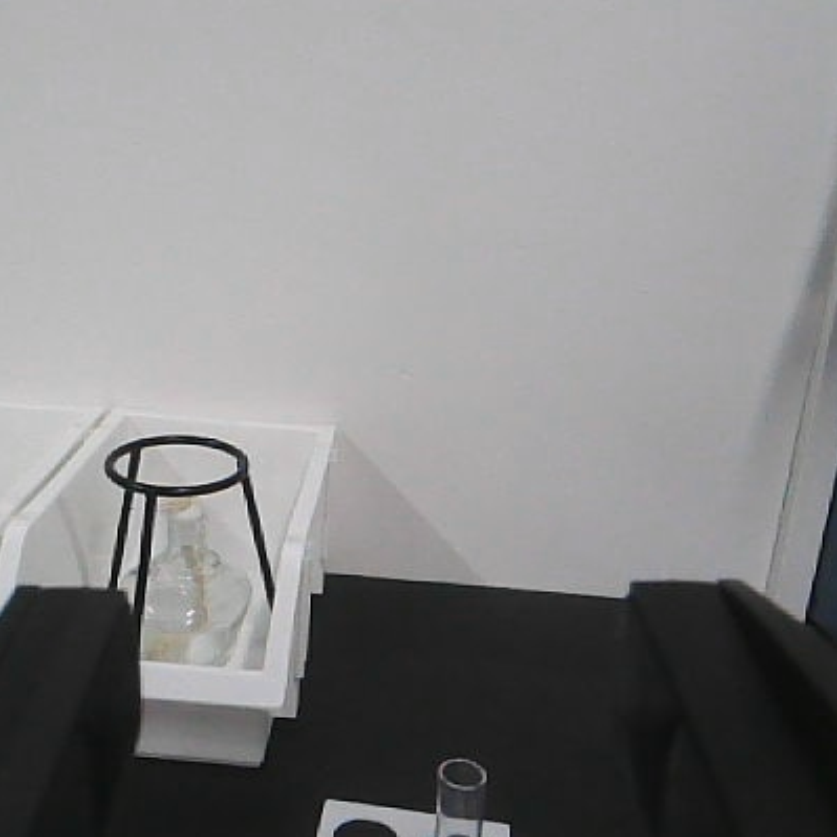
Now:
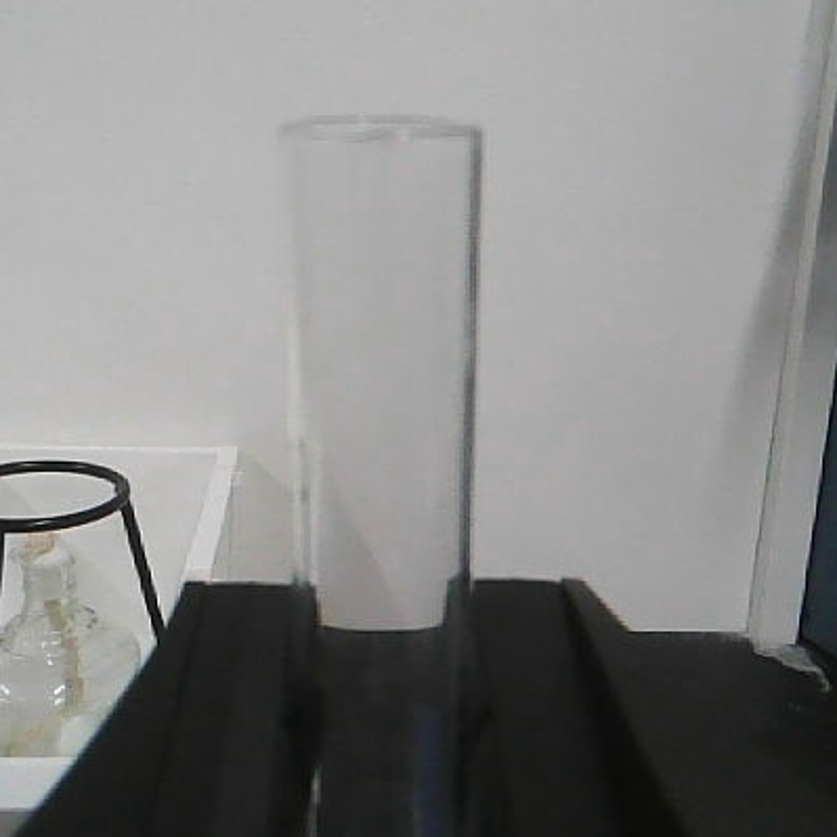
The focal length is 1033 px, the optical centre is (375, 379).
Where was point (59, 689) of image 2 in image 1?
[190, 613]
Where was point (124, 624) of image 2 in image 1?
[241, 566]
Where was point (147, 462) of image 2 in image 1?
[262, 436]
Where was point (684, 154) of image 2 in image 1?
[729, 203]
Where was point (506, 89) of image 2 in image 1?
[575, 144]
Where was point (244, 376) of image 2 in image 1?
[343, 371]
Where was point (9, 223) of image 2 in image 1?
[163, 241]
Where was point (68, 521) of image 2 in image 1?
[203, 489]
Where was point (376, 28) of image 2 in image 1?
[466, 91]
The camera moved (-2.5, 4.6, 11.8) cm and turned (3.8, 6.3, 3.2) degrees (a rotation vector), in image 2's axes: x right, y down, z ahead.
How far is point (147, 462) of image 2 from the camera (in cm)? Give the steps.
Match in image 1: (262, 436)
Lens distortion: small
Without the rotation = (262, 436) rotated by (-3.8, -6.3, -3.2) degrees = (150, 516)
Shift in y = 516 − 462 = 54 px
Pixels from centre = 516 − 379 = 137 px
Depth = (focal length × move down − pixels from centre × move ahead) ÷ shift = (1033 × 4.6 − 137 × 11.8) ÷ 54 = (4751.8 − 1616.6) ÷ 54 = 3135.2 ÷ 54 = 58.1 cm
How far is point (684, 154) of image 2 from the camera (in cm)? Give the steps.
Match in image 1: (729, 203)
Lens distortion: small
Without the rotation = (729, 203) rotated by (-3.8, -6.3, -3.2) degrees = (596, 261)
Shift in y = 261 − 154 = 107 px
Pixels from centre = 261 − 379 = -118 px
Depth = (focal length × move down − pixels from centre × move ahead) ÷ shift = (1033 × 4.6 − (-118) × 11.8) ÷ 107 = (4751.8 − (-1392.4)) ÷ 107 = 6144.2 ÷ 107 = 57.4 cm
